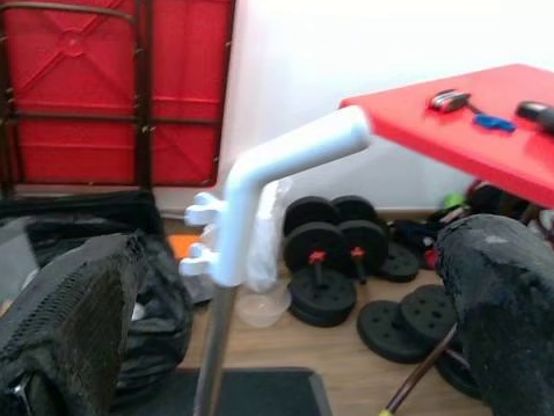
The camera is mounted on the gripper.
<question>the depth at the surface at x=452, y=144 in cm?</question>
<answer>71.7cm</answer>
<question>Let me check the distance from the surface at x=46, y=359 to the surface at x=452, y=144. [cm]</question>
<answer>72.5cm</answer>
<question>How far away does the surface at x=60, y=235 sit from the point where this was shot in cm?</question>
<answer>108.4cm</answer>
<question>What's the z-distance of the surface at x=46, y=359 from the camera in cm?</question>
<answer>6.3cm</answer>
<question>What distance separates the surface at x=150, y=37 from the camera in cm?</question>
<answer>121.2cm</answer>
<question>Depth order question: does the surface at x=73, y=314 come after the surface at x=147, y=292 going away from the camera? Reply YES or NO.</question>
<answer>NO</answer>
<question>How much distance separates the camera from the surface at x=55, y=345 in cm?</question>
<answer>6.5cm</answer>
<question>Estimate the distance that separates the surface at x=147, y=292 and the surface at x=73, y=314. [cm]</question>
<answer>107.5cm</answer>
